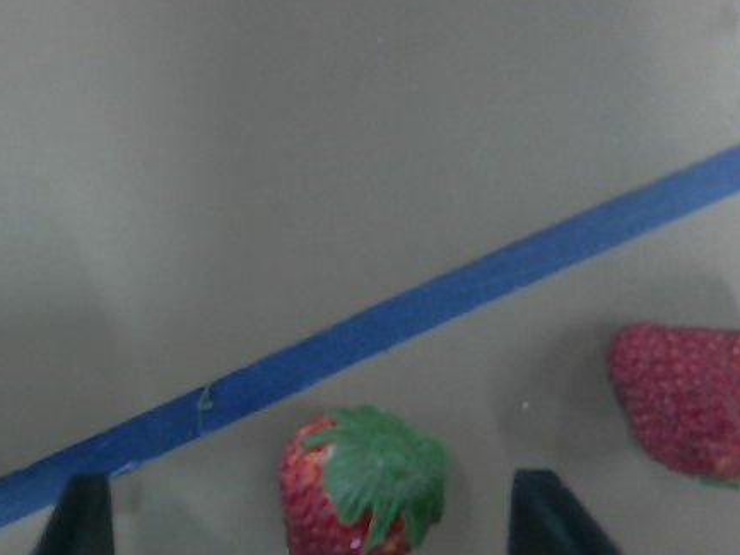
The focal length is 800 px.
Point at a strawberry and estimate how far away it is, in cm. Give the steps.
Pixel: (361, 475)
Endpoints: (283, 499), (444, 478)
Size in pixels = sqrt((444 - 283)**2 + (499 - 478)**2) = 162 px
Actual size ~ 3.0 cm
Distance from the camera = focal length * actual size / size in pixels = 800 * 3.0 / 162 = 14.8 cm
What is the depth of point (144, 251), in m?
0.152
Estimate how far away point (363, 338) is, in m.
0.164
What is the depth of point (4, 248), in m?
0.148
